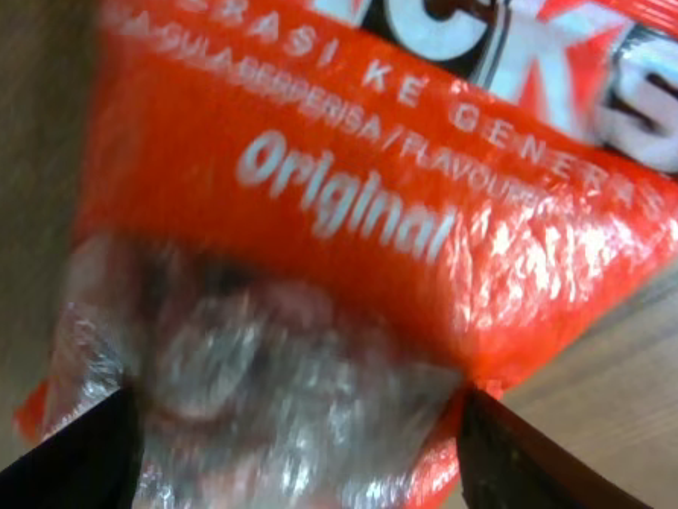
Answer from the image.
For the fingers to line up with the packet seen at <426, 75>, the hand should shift 0.022 metres to the right.
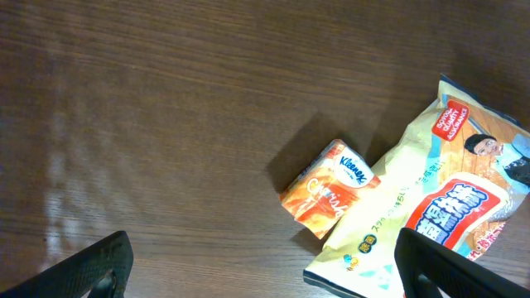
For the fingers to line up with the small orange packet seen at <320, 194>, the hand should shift 0.047 metres to the right.
